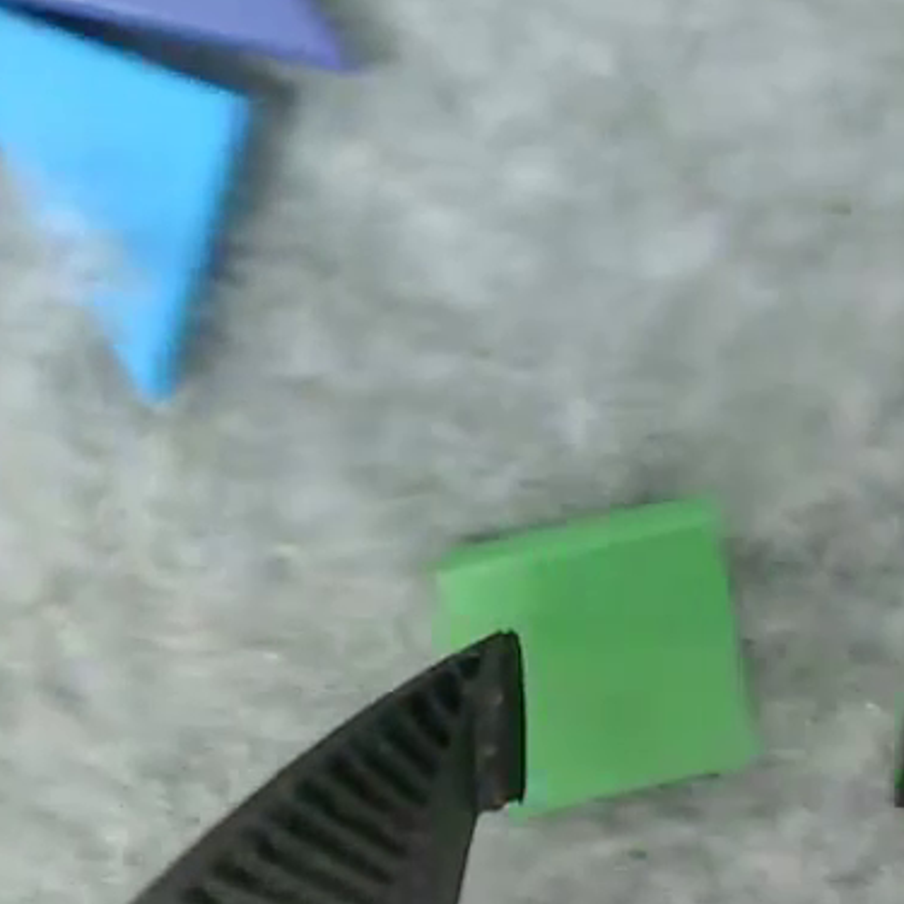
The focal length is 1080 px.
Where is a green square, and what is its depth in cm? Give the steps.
Location: (599, 647)
Opposite edges: (563, 526), (624, 791)
Span in the image = sqrt((624 - 563)**2 + (791 - 526)**2) = 272 px
Real span ~ 3.6 cm
Distance from the camera = focal length * real span / span in the image = 1080 * 3.6 / 272 = 14.3 cm
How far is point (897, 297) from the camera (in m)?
0.14
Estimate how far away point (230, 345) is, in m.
0.13
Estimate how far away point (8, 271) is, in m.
0.13
